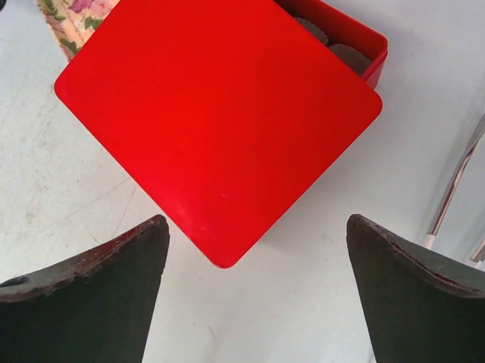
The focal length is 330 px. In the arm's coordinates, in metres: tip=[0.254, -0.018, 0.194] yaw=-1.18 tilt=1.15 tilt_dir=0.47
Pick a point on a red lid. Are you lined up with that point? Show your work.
Red lid: pixel (213, 96)
Where the gripper would land, going straight down: (289, 246)
Error right in the picture ≈ -0.057 m
Error up in the picture ≈ 0.125 m
Picture right, in the arm's axes = (cos(yaw), sin(yaw)) = (cos(-1.18), sin(-1.18)) = (0.381, -0.925)
Picture up, in the arm's axes = (-sin(yaw), cos(yaw)) = (0.925, 0.381)
Move = error right × picture right + error up × picture up = -0.057 × (0.381, -0.925) + 0.125 × (0.925, 0.381) = (0.094, 0.100) m
Target = tip + move = (0.254, -0.018) + (0.094, 0.100) = (0.348, 0.082) m
Length of the move = √(0.094² + 0.100²) = 0.137 m
Lined up (within 0.02 m)? 0.137 ≥ 0.02, so no
